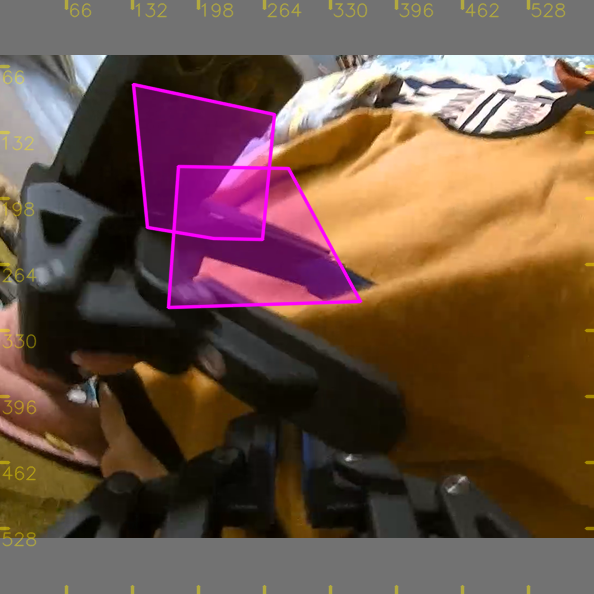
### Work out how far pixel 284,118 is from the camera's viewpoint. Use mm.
554mm, roughly.

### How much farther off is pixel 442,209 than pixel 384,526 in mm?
Around 172mm, I think.

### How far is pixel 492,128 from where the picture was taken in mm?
That's 324mm.

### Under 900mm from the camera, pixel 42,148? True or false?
false

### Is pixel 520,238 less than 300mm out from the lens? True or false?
true

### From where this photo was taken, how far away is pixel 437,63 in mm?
Depth: 923mm.

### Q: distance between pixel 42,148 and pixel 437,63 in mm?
Approximately 2136mm.

